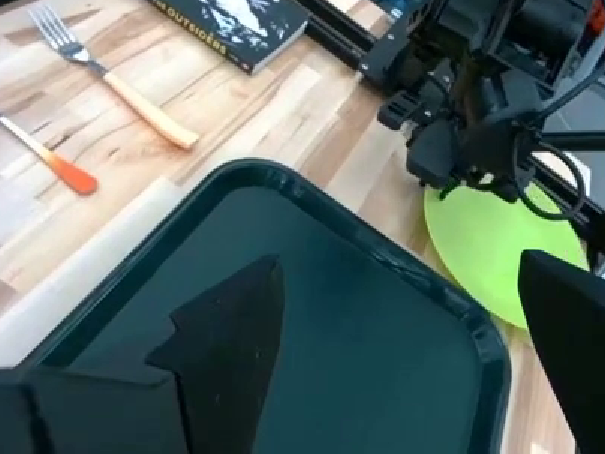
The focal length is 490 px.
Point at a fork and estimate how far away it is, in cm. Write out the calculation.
Location: (57, 35)
Edge pixels: (30, 10), (190, 148)
Apparent size = √((190 - 30)² + (148 - 10)²) = 211 px
True size ≈ 21.4 cm
Depth = focal length · true size / apparent size = 490 · 21.4 / 211 = 49.7 cm
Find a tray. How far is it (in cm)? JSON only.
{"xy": [390, 384], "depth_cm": 43.4}
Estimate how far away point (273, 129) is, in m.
0.544
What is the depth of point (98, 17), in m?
0.514
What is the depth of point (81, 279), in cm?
36.3
